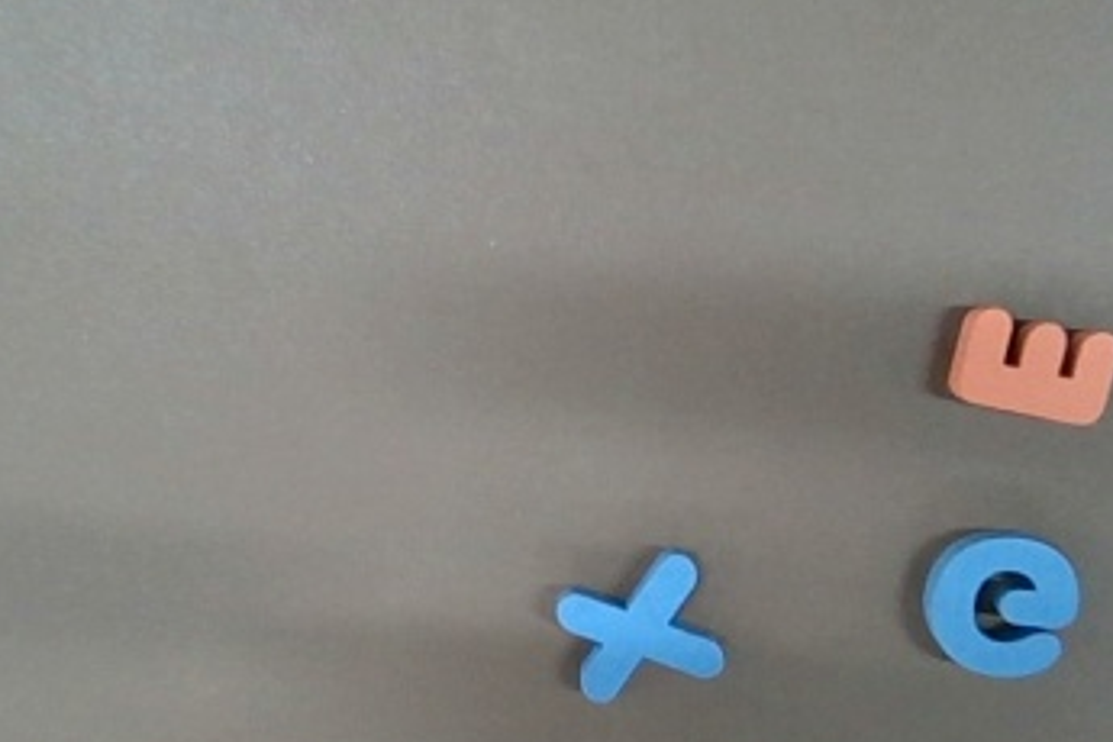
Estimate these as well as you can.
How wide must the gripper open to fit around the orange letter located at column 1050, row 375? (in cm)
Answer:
I'd say 2.0 centimetres.
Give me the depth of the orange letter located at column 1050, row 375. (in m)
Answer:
Somewhere near 0.262 metres.
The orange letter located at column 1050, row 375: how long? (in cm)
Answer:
3.4 centimetres end to end.
